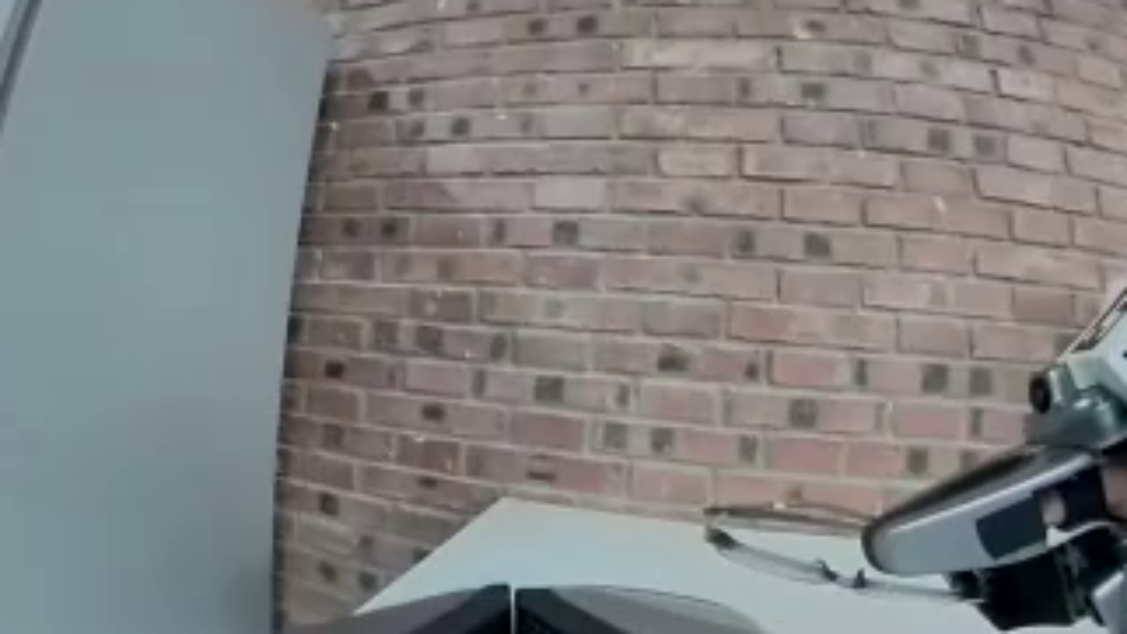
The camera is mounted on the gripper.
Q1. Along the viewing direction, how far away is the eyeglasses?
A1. ~0.669 metres

